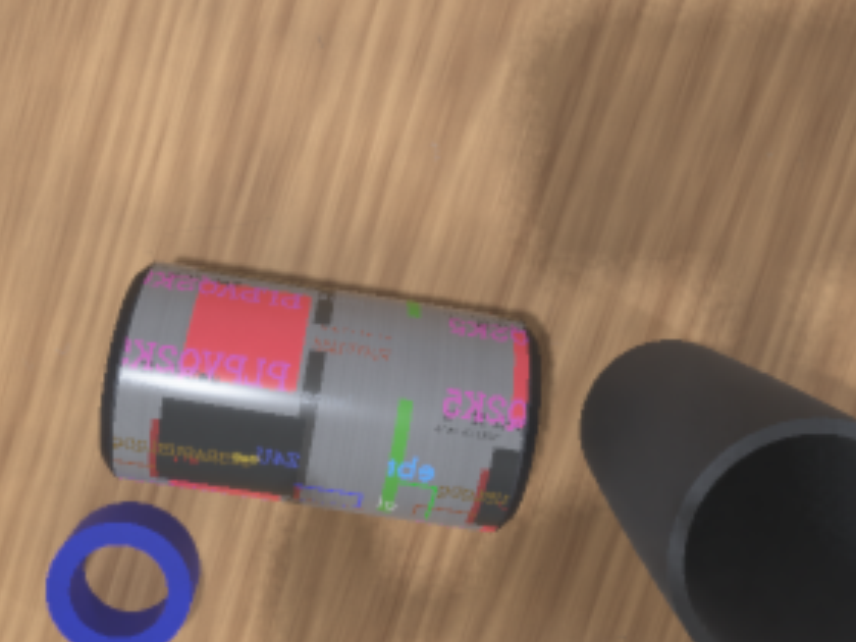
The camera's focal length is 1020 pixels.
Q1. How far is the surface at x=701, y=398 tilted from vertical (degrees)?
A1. 2°

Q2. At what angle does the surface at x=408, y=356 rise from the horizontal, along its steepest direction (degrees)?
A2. 41°

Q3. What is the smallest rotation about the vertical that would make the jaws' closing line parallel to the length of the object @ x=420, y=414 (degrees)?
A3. 11°

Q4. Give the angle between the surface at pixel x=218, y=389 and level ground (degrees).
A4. 10°

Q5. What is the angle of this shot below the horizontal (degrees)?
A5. 79°

